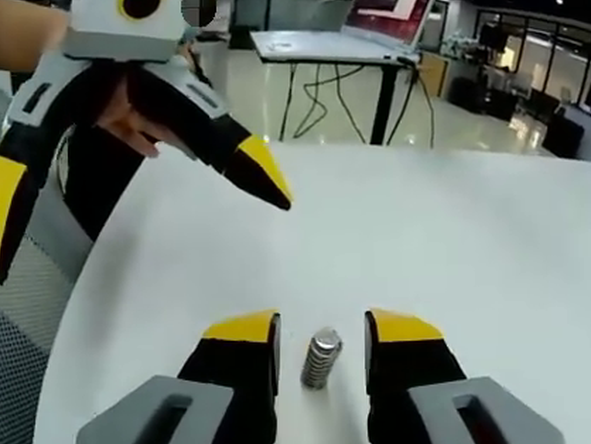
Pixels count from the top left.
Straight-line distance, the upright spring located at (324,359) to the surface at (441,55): 5.22 m.
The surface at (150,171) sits 0.35 m from the camera.
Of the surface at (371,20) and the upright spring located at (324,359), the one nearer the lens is the upright spring located at (324,359).
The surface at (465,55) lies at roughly 3.89 m from the camera.
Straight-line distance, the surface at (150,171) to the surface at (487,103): 5.36 m.
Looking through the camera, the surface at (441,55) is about 3.91 m away.
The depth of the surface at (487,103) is 4.03 m.
